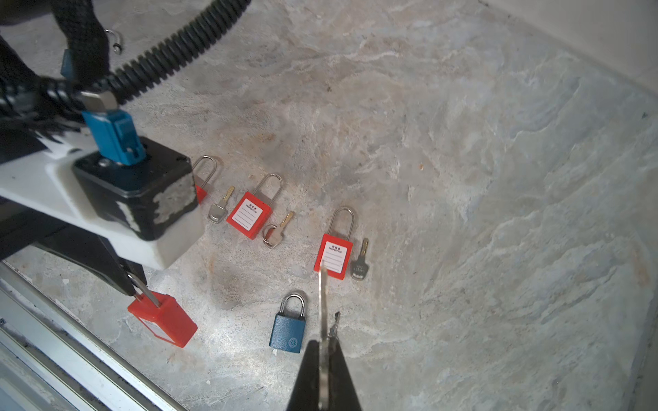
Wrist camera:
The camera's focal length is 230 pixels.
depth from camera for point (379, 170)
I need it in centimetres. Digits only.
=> 33.3
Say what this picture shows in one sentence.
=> A robot's wrist camera looks down at red and blue padlocks and small keys on a grey marbled surface, with other robotic equipment at the left.
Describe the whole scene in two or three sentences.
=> Several red padlocks and a blue one, along with a few small metal keys, are spread over a grey, marbled surface. Robotic equipment with a coiled black cable and a blue connector reaches in from the left, near a red padlock at the lower left. A dark, pointed gripper tip extends up from the bottom edge, and metal rails run across the lower left corner.
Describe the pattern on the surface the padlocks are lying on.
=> Grey, marble-like veining
